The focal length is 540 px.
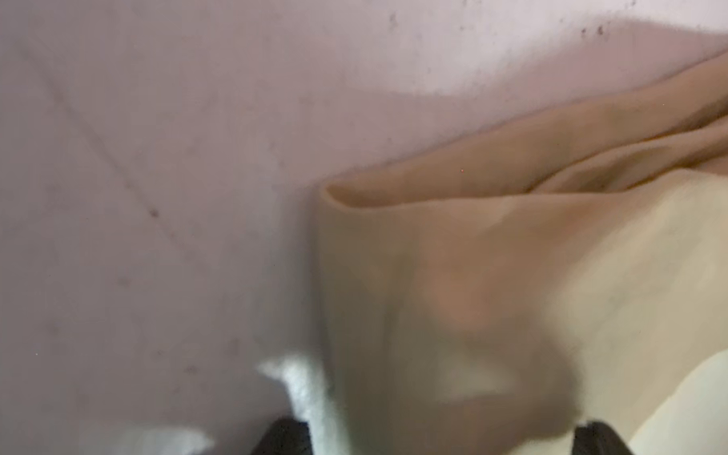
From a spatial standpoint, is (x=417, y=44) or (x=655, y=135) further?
(x=655, y=135)

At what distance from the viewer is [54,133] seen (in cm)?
7.4

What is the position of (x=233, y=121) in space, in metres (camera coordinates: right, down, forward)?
(-0.019, -0.015, 0.083)

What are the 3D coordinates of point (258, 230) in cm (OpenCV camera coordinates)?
(-1.6, 0.0, 9.0)

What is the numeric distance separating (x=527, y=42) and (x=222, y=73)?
60 mm

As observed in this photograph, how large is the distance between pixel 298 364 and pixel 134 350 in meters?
0.027

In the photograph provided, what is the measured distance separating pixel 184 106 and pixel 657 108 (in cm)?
10.3

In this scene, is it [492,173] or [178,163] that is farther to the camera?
[492,173]

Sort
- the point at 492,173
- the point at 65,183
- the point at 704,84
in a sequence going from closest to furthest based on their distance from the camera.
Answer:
the point at 65,183
the point at 492,173
the point at 704,84

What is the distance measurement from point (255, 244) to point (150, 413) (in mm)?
28

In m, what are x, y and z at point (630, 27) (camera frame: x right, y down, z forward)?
(0.063, -0.044, 0.115)

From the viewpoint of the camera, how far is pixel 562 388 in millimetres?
106

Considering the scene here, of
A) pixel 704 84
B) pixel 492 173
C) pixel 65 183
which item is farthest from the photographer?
pixel 704 84

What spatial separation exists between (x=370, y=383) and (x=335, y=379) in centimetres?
1.3

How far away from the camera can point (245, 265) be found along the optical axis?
0.300 feet

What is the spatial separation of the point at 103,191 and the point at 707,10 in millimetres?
144

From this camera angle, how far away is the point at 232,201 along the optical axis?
3.43 inches

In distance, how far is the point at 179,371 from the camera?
0.302 feet

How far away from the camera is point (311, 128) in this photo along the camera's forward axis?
0.089 meters

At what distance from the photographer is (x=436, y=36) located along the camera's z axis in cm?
9.3

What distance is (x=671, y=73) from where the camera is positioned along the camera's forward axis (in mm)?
127

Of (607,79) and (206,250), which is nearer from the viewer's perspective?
(206,250)

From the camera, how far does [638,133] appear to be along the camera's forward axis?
0.116 metres
